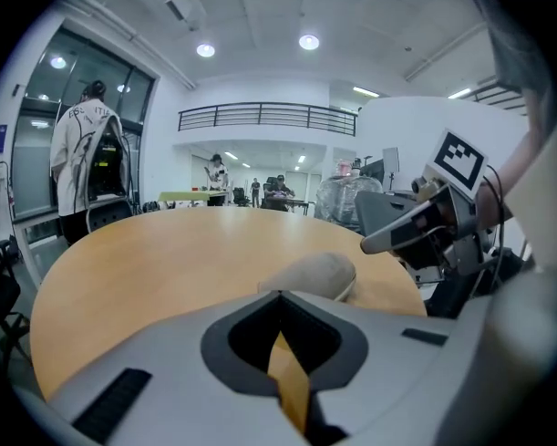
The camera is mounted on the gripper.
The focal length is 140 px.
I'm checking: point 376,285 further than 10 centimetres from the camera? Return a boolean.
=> True
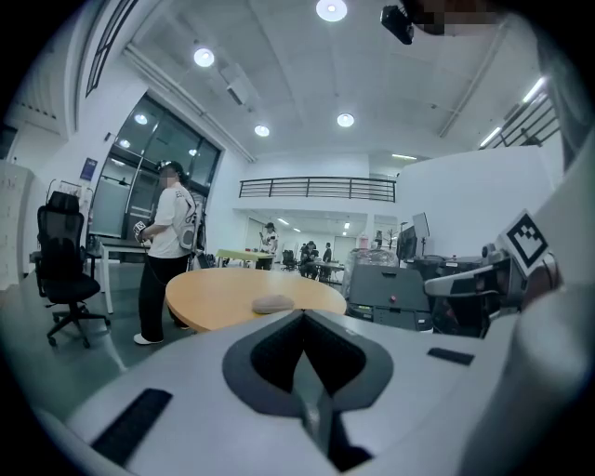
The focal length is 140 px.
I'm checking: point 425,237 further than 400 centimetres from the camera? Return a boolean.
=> False
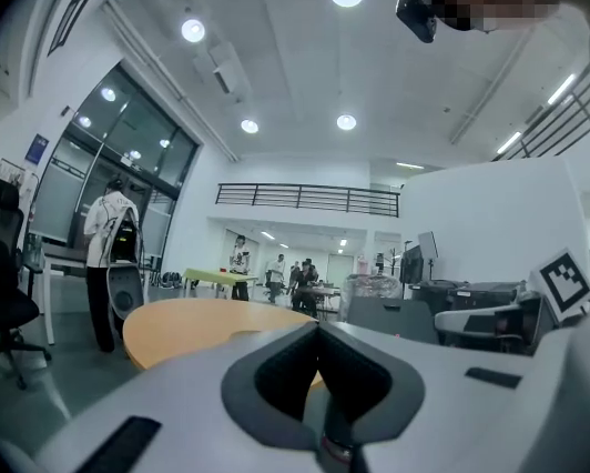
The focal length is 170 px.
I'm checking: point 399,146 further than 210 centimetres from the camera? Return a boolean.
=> True
